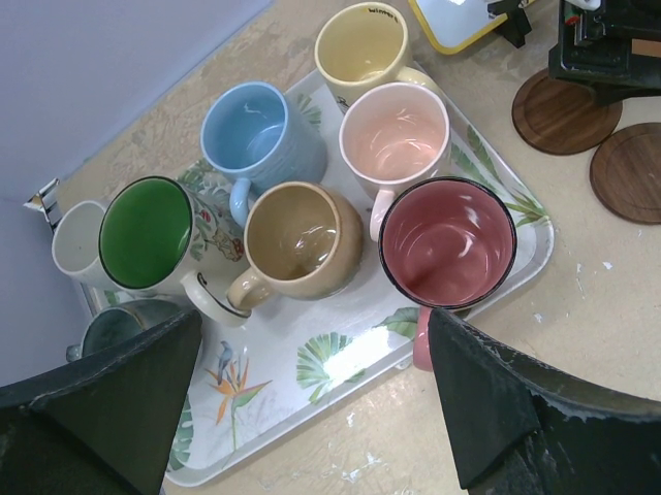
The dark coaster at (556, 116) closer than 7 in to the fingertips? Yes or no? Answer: no
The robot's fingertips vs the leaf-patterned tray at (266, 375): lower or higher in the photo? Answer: higher
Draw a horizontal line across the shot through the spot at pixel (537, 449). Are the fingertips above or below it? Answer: above
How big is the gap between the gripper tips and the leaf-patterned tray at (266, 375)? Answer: 280 mm
